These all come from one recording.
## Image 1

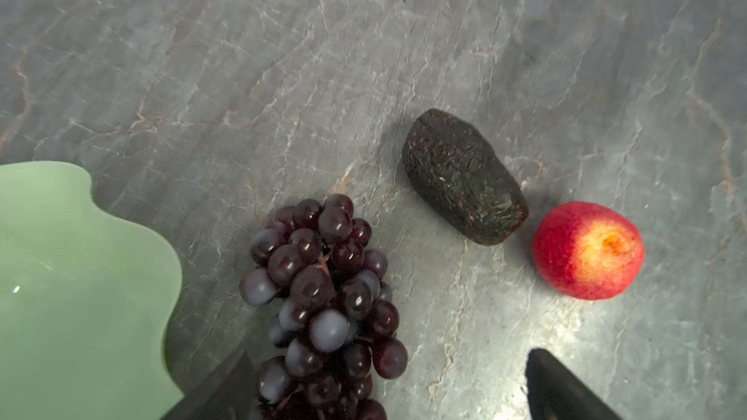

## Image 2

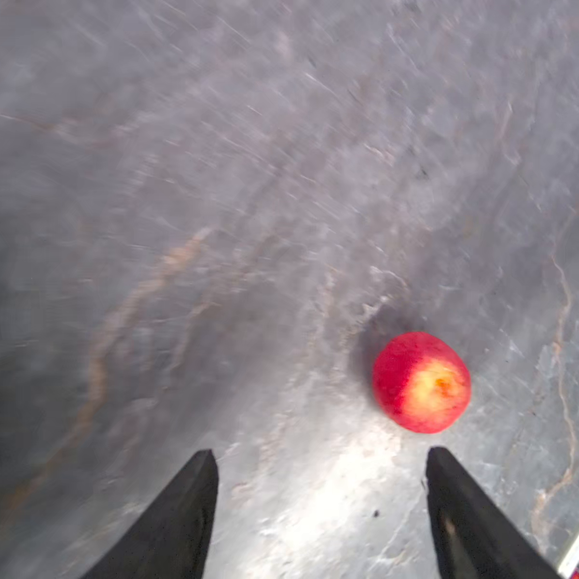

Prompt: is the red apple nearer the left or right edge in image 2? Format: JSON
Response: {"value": "right"}

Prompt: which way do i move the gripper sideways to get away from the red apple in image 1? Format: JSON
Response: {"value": "left"}

